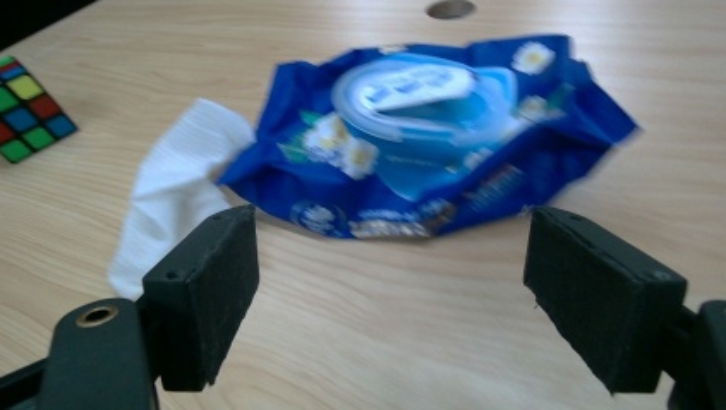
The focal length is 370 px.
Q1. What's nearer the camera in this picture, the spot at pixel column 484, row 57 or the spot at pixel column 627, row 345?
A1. the spot at pixel column 627, row 345

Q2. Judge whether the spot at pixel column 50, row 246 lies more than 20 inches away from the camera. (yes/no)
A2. no

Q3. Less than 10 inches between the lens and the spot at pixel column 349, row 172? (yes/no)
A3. yes

